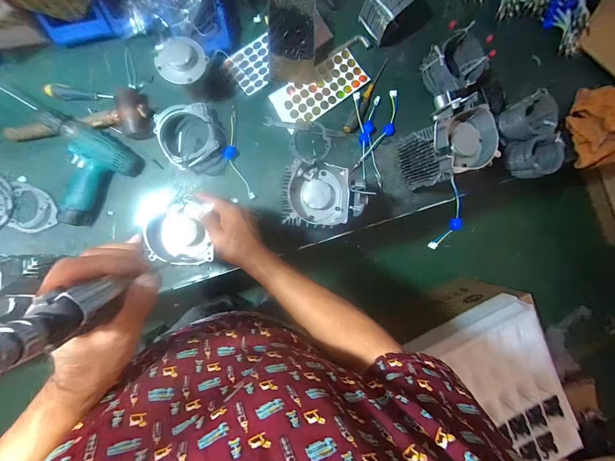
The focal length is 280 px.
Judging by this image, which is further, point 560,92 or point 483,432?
point 560,92

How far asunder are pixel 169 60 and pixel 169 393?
22.28 inches

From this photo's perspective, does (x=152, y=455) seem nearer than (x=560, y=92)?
Yes

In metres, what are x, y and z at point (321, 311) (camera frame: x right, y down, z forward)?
(0.020, 0.115, 0.386)

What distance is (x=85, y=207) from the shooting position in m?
0.611

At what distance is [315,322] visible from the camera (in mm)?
390

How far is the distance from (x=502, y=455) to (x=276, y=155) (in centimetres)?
63.7

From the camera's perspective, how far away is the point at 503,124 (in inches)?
28.43

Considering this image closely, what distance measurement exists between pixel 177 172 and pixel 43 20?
0.367 m

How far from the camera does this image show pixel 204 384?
266 mm

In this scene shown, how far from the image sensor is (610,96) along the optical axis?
0.688 meters

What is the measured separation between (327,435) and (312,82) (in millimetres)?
706

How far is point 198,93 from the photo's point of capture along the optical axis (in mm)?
654

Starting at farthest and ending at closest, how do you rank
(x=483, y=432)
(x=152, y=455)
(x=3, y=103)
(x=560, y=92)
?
(x=560, y=92) > (x=3, y=103) > (x=483, y=432) > (x=152, y=455)

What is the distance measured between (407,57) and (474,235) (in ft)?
4.131

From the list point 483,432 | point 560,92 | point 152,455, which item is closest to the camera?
point 152,455

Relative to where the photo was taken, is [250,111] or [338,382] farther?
[250,111]

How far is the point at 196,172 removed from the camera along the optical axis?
2.161 ft

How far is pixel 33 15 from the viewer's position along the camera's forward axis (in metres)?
0.543

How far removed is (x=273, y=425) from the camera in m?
0.192

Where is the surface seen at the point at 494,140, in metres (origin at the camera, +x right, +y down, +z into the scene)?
(0.351, -0.169, 0.520)

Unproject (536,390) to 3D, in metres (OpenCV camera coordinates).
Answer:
(0.785, 0.550, 0.933)

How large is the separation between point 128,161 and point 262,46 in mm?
412
